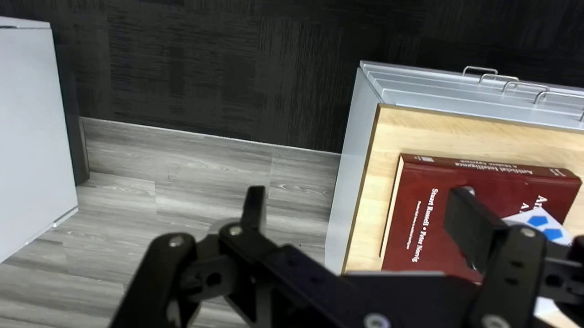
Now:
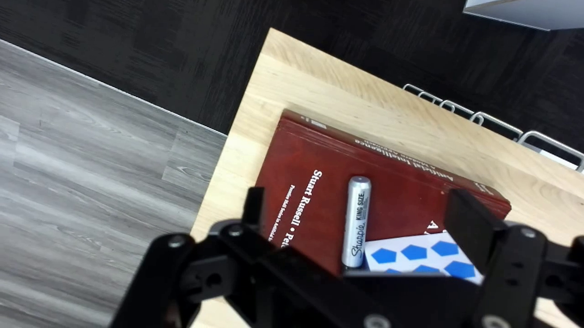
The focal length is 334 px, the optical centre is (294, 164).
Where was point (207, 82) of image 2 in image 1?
[287, 111]
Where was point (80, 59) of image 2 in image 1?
[186, 121]
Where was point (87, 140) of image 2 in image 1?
[205, 181]
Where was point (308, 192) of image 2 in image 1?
[431, 203]
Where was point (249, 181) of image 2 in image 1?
[384, 202]
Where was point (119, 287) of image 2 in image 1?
hidden
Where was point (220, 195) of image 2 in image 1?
[366, 215]
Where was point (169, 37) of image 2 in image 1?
[248, 84]
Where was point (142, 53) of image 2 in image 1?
[231, 103]
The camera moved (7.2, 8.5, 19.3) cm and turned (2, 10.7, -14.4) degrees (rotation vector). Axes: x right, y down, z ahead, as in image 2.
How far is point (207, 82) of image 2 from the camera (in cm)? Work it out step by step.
In image 1: (287, 111)
Lens distortion: small
Corrected for the turn = (287, 111) rotated by (-2, -10.7, 14.4) degrees = (237, 114)
Shift in y = 114 - 82 = 32 px
Pixels from centre = 114 - 164 = -50 px
Depth = (focal length * move down - pixels from centre * move ahead) / shift = (334 * 8.5 - (-50) * 19.3) / 32 = (2839 - (-965)) / 32 = 3804 / 32 = 118.9 cm
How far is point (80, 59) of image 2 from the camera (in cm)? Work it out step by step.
In image 1: (186, 121)
Lens distortion: small
Corrected for the turn = (186, 121) rotated by (-2, -10.7, 14.4) degrees = (128, 94)
Shift in x = 128 - 80 = 48 px
Pixels from centre = 128 - 294 = -166 px
Depth = (focal length * move right - pixels from centre * move ahead) / shift = (334 * 7.2 - (-166) * 19.3) / 48 = (2404.8 - (-3203.8)) / 48 = 5608.6 / 48 = 116.8 cm
